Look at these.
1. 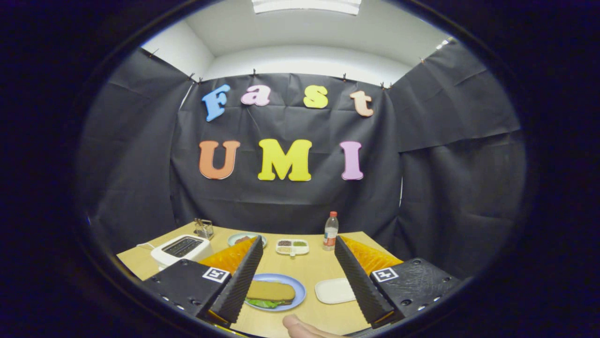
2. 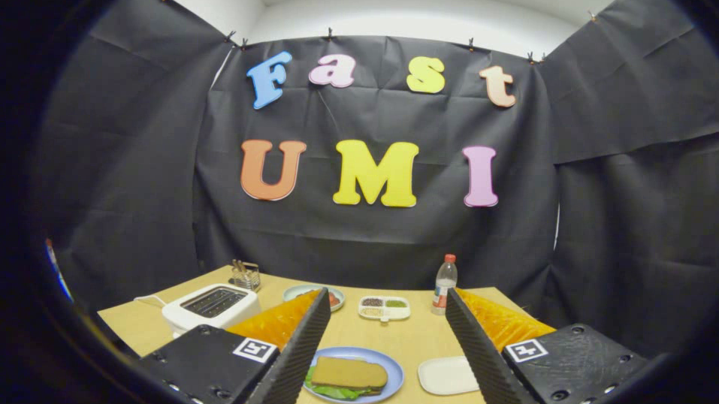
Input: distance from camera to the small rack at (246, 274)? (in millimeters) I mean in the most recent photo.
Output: 701
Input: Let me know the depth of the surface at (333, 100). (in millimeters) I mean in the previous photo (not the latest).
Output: 1065
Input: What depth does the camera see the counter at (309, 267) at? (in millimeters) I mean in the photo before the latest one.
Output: 483
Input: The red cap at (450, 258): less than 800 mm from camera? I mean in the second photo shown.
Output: yep
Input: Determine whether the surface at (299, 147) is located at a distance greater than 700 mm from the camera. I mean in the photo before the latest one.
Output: yep
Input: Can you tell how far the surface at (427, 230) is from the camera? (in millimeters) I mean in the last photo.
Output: 987
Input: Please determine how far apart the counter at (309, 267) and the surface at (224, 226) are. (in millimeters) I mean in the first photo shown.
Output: 719
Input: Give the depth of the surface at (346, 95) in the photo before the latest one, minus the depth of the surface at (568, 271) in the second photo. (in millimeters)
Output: 342
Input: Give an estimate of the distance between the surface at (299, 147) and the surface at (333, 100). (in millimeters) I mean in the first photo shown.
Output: 536
